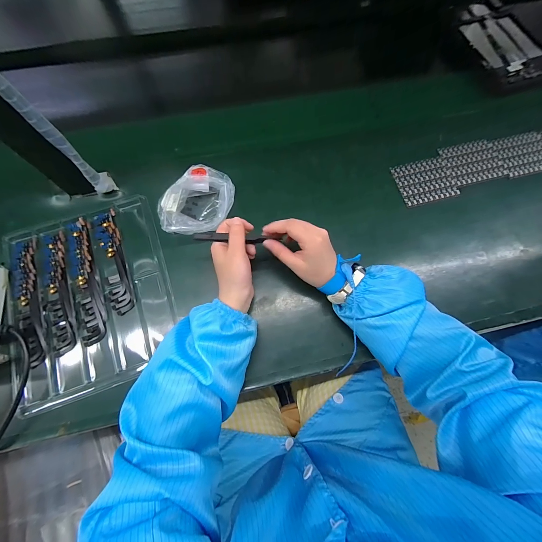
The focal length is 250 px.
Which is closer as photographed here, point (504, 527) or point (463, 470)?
point (504, 527)

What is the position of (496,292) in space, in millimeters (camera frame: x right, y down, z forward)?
(349, 33, 386)

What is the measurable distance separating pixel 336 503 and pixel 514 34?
890 mm

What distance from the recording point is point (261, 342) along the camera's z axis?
1.184 feet

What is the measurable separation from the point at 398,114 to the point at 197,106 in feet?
2.06

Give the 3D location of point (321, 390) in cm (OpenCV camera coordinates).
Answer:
(10.8, 25.7, 53.6)

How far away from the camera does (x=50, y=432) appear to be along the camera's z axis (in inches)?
13.00

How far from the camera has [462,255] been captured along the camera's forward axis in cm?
39.9

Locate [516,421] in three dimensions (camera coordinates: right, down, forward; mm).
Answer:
(226, 139, 229)

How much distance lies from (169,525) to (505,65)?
877 mm

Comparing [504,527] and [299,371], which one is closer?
[504,527]

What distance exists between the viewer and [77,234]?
0.40 metres

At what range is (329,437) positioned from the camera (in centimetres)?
44.5

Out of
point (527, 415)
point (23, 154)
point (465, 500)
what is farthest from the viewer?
point (23, 154)

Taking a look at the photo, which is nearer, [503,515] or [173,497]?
[503,515]

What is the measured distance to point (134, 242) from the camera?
409 mm

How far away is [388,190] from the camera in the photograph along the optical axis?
0.43 metres

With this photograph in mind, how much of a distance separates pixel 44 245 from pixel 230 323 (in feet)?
1.09

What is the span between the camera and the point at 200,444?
0.31 metres

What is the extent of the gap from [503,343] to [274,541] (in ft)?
2.10

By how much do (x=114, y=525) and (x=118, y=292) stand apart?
0.26 m

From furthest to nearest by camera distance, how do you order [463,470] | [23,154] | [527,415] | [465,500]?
[23,154], [463,470], [527,415], [465,500]

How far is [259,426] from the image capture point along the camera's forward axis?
1.631ft
